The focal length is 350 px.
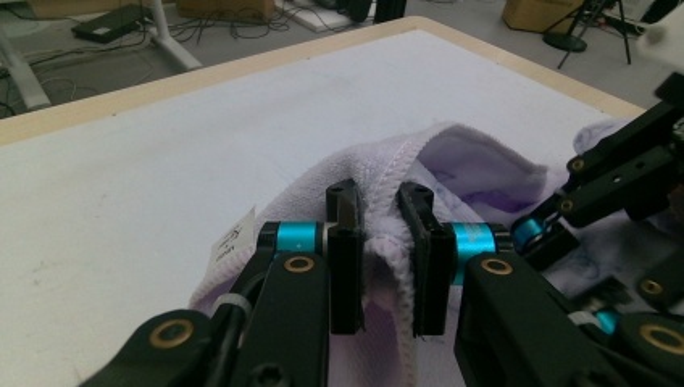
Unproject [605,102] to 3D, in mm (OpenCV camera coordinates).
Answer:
(304, -105, 401)

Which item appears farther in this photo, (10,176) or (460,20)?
(460,20)

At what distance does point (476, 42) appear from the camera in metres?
0.499

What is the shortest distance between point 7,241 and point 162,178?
87 millimetres

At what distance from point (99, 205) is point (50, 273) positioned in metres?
0.049

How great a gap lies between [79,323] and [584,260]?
0.252 m

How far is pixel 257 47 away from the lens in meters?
1.830

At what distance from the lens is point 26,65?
1.375 m

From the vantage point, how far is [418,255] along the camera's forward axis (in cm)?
8.2

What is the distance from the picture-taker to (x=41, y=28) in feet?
5.795

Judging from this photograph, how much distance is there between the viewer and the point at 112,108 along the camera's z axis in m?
0.303

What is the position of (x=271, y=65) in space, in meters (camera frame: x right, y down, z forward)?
(-0.081, -0.148, 0.402)

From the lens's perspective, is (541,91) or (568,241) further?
(541,91)

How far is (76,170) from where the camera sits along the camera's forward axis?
240 mm

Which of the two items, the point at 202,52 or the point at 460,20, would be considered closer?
the point at 202,52

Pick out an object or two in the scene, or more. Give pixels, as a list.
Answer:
- cloth (475, 165)
- small white label (233, 242)

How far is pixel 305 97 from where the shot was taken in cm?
33.2

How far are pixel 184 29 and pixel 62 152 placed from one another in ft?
6.492
